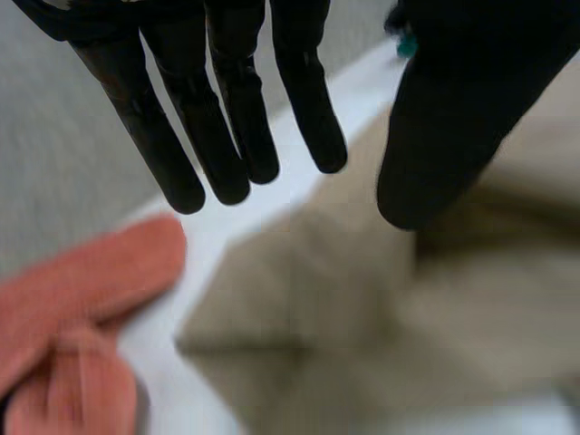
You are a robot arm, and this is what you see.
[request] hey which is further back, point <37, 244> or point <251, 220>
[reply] point <37, 244>
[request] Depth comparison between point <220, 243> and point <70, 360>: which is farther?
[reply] point <220, 243>
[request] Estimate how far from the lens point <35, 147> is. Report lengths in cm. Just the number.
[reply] 55.5
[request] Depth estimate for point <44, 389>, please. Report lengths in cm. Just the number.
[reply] 24.5
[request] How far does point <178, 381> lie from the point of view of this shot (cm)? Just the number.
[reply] 23.7
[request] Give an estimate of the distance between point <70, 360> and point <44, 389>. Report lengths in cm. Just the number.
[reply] 2.2
